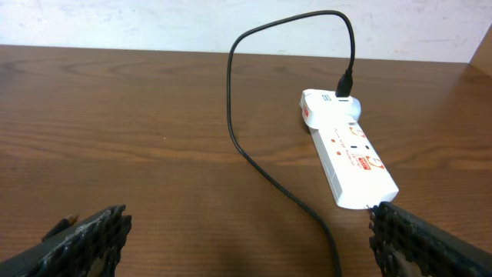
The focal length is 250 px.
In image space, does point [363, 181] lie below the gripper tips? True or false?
False.

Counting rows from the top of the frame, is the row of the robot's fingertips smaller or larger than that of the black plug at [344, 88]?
Larger.

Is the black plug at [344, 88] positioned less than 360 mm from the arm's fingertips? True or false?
True.

